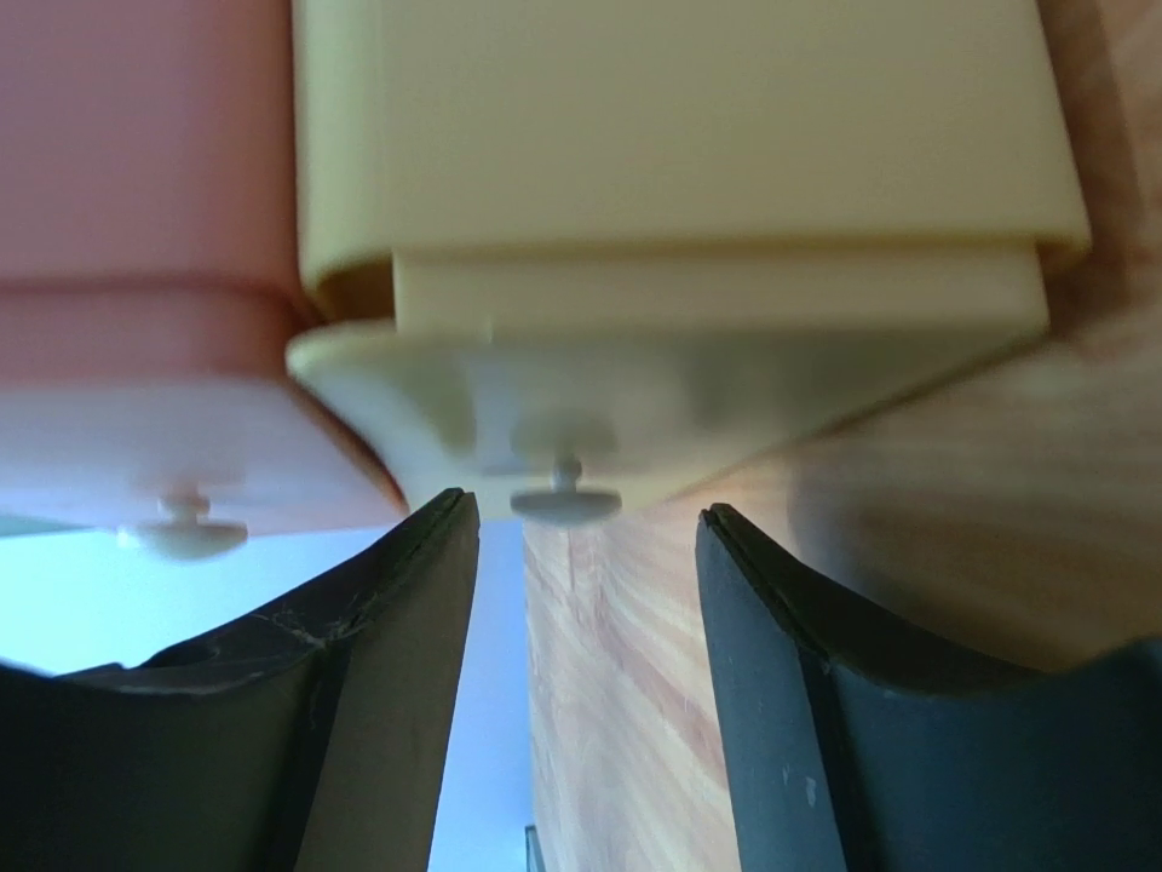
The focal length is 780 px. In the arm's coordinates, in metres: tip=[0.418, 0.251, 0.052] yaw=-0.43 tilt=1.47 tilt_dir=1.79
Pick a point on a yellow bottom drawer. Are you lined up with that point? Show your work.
Yellow bottom drawer: pixel (677, 145)
Where the gripper would land if lowered vertically: (781, 519)
Offset right in the image: about 0.082 m (measured parallel to the ground, though from here the point appears left of the landing spot)
Offset up in the image: about 0.039 m
Image right, in the arm's axes = (cos(yaw), sin(yaw)) = (cos(-0.43), sin(-0.43)) = (0.909, -0.417)
Image up, in the arm's axes = (-sin(yaw), cos(yaw)) = (0.417, 0.909)
Move = offset right * image right + offset up * image up = 0.082 * (0.909, -0.417) + 0.039 * (0.417, 0.909) = (0.091, 0.001) m
Target = tip + move = (0.418, 0.251) + (0.091, 0.001) = (0.509, 0.252) m
Distance to move = sqrt(0.091^2 + 0.001^2) = 0.091 m
Lined up (within 0.02 m)? 0.091 >= 0.02, so no
